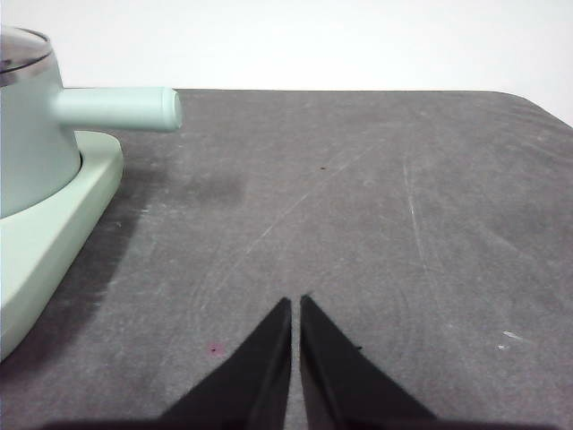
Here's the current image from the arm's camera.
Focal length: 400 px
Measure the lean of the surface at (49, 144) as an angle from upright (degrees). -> ~5 degrees.
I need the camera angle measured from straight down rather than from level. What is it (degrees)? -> ~56 degrees.
